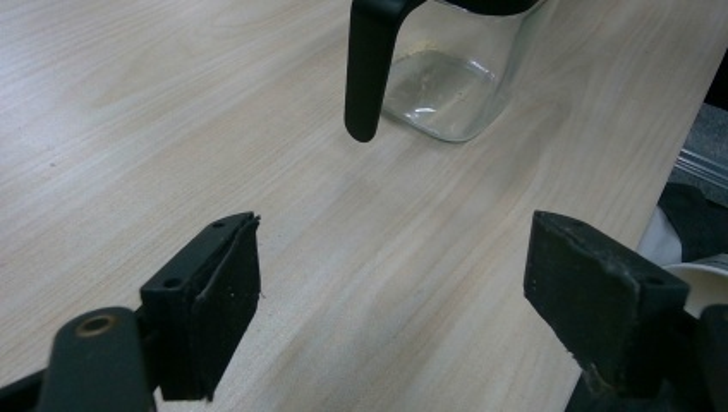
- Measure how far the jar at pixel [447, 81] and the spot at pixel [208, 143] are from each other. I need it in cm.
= 13.3
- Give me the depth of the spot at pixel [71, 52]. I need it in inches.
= 8.4
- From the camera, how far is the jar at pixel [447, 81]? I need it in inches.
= 8.4
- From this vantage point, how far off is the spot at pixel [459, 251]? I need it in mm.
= 151
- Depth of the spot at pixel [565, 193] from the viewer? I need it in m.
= 0.170
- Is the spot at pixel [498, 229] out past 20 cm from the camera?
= no
